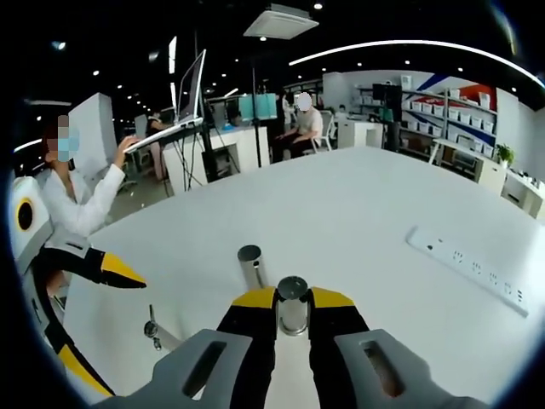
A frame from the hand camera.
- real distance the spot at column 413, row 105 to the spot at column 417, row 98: 273mm
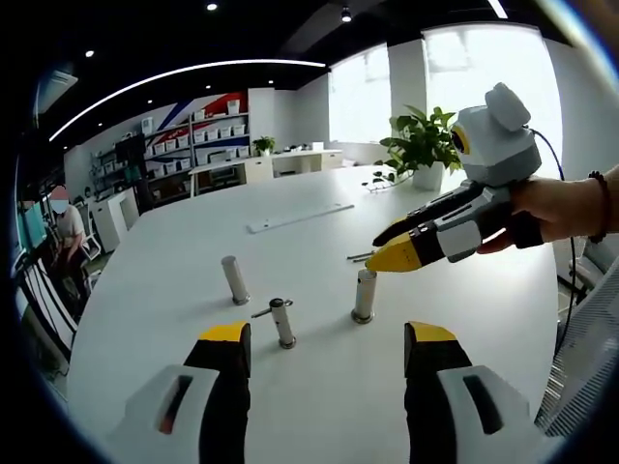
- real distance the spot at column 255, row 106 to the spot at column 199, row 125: 1555mm
